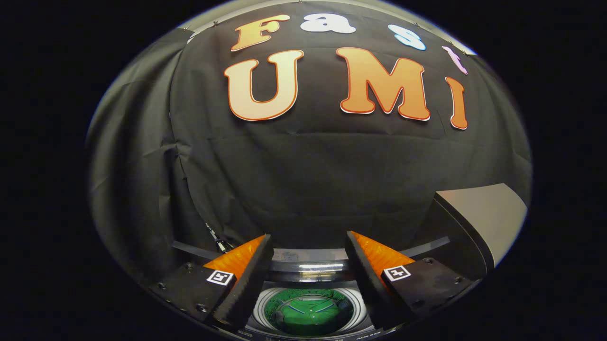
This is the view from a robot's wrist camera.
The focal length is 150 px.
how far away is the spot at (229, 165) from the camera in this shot 581mm
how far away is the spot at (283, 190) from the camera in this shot 599mm
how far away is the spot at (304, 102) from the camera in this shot 467mm
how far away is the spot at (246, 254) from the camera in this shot 102mm
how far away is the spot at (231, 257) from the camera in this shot 91mm
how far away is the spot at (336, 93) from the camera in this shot 442mm
